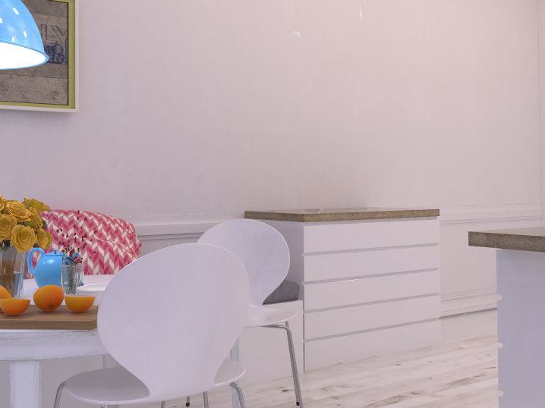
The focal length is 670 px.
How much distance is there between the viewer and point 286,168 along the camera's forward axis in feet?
14.5

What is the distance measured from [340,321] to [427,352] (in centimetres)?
62

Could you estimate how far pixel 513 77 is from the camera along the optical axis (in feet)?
18.4

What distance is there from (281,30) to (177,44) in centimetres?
76

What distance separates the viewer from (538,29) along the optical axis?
577cm

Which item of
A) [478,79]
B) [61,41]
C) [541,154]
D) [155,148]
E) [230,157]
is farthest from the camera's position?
[541,154]

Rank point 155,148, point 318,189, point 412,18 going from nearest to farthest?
point 155,148
point 318,189
point 412,18

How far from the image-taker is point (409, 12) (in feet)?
16.3

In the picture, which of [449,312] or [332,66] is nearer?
[332,66]

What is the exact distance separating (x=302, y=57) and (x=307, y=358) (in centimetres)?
198

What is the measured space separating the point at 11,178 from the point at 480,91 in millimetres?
3645

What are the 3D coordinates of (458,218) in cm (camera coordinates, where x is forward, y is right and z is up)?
(524, 146, -11)

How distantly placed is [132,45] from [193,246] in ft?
7.84

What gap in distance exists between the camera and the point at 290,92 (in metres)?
4.42

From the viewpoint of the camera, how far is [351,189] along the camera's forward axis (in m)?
4.70

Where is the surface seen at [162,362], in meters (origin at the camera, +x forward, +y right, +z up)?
(1.78, -0.28, -0.41)

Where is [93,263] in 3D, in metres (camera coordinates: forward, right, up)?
(3.26, -0.85, -0.28)

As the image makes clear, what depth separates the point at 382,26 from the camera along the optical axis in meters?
4.84

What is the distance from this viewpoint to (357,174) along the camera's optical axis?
473 cm

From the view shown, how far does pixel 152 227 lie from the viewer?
3.92m

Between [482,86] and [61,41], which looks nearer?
[61,41]

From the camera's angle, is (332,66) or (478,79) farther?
(478,79)

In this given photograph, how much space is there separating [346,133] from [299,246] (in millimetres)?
1276
